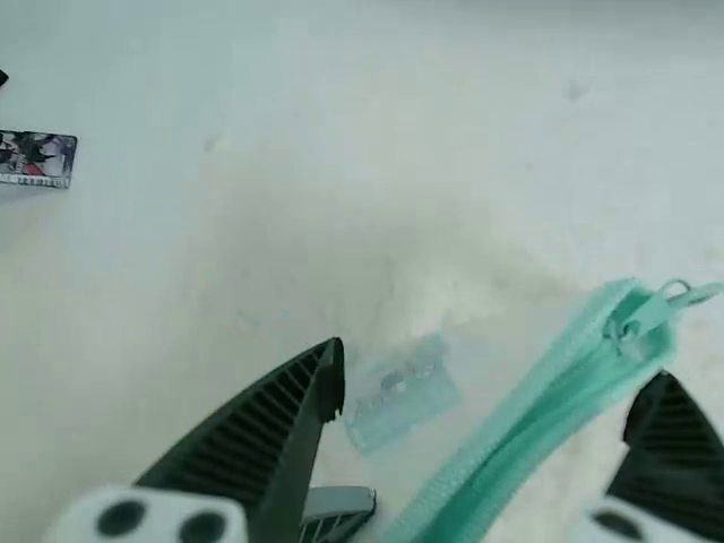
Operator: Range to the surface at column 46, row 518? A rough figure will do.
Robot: roughly 14 in
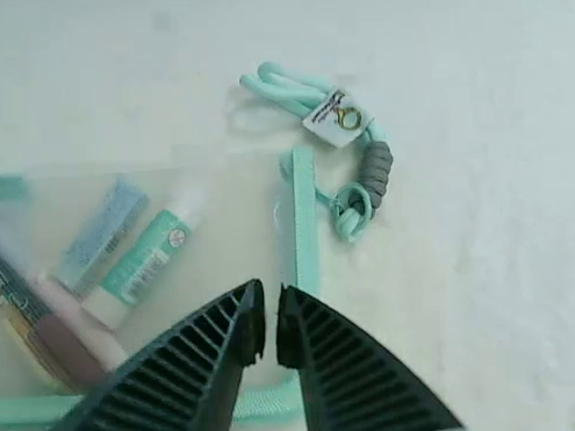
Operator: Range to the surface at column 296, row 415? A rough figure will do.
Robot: roughly 9 in
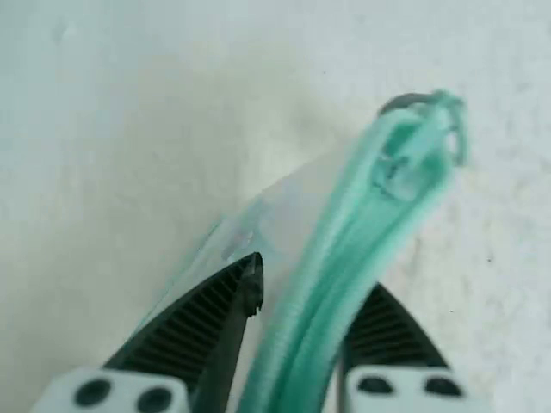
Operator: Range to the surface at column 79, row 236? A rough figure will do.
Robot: roughly 12 in
